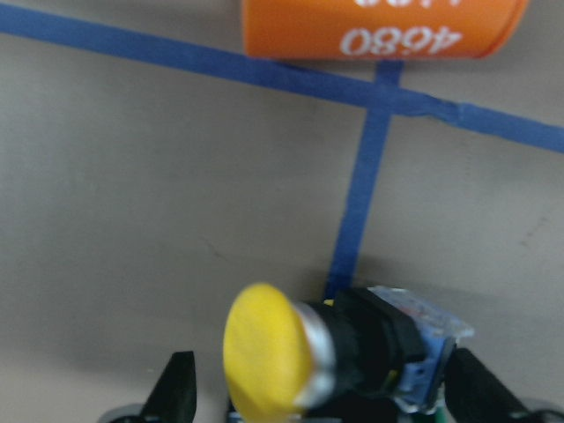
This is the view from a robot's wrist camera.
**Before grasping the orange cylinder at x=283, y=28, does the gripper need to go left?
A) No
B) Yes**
B) Yes

